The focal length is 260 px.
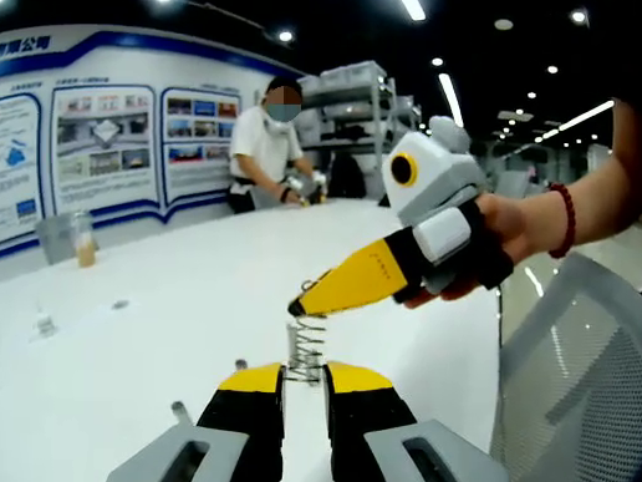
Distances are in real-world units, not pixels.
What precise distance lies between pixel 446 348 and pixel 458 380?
0.063 m

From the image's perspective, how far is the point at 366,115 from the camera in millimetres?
3460

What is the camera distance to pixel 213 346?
31.8 cm

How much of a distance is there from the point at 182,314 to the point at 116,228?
6.309 ft

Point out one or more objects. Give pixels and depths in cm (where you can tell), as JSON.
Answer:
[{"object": "spring", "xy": [305, 349]}, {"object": "person", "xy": [264, 152], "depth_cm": 153.1}]

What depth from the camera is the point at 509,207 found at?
17.3 centimetres

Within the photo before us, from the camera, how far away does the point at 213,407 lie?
67 mm

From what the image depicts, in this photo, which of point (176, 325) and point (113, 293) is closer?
point (176, 325)

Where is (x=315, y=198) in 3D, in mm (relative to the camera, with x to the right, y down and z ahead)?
(-33, -262, 1623)

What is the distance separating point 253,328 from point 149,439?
8.90 inches

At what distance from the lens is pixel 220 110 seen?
2.342 m

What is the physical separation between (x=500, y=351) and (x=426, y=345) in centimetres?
11.5

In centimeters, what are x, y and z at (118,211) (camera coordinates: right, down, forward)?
(-162.5, -24.2, 166.7)

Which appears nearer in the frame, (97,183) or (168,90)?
(97,183)

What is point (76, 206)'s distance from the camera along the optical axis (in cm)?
133.1

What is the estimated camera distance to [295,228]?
100.3 cm

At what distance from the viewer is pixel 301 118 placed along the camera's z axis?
283.5 cm

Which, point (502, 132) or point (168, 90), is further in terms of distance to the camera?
point (502, 132)
